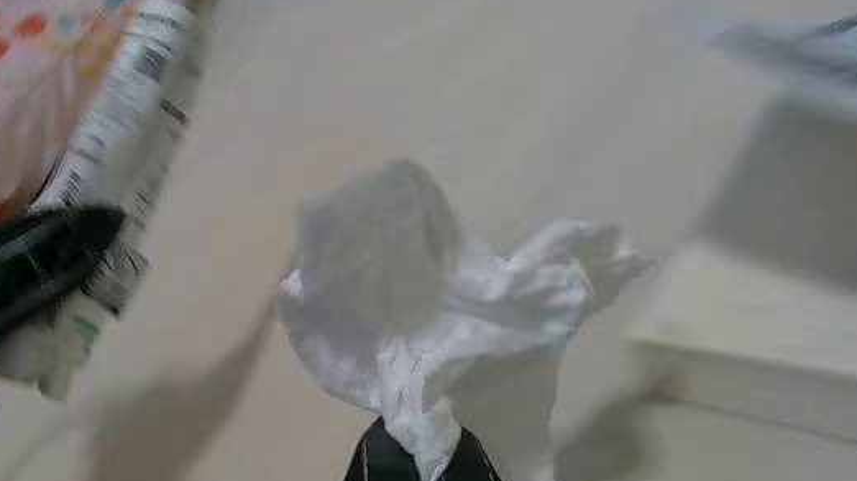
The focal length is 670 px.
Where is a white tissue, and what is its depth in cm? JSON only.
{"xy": [401, 311], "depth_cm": 10.3}
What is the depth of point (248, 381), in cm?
25.6
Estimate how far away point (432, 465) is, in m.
0.082
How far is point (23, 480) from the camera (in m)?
0.299
